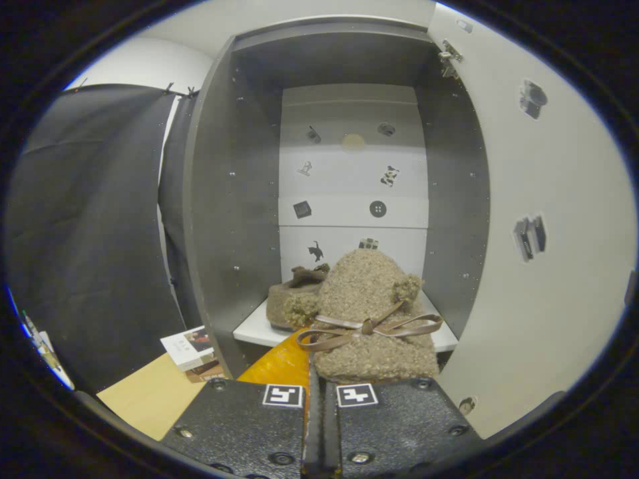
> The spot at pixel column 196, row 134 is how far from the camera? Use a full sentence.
Seen from the camera, the spot at pixel column 196, row 134 lies at a depth of 21.1 cm.
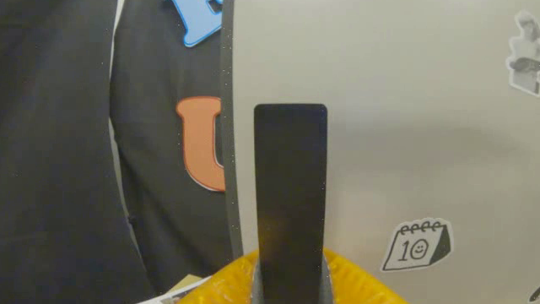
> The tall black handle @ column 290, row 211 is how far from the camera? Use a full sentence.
Seen from the camera, the tall black handle @ column 290, row 211 lies at a depth of 12.9 cm.
